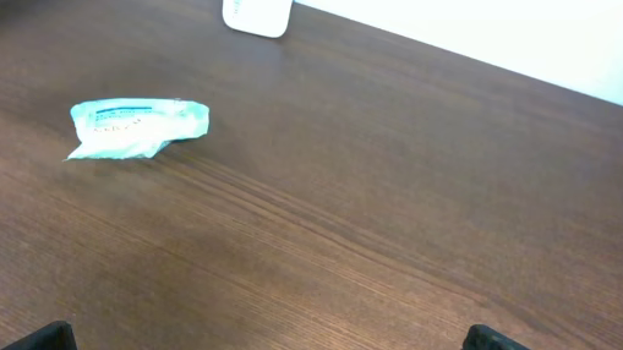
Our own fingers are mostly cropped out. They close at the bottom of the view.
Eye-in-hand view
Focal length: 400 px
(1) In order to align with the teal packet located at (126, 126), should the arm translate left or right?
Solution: left
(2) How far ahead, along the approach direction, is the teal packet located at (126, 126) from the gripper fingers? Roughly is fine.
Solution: 28 cm
